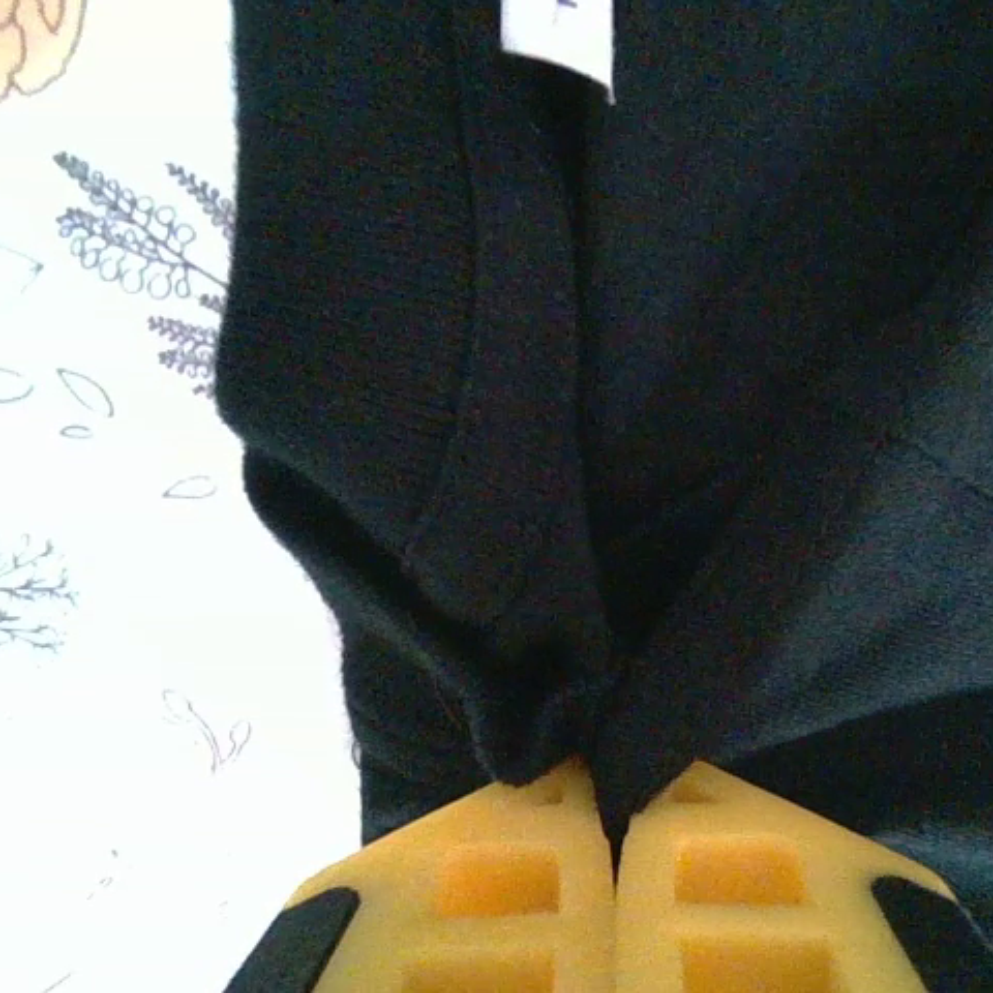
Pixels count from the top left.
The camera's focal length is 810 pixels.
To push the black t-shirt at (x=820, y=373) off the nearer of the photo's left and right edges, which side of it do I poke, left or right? left
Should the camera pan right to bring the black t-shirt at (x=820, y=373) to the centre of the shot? yes
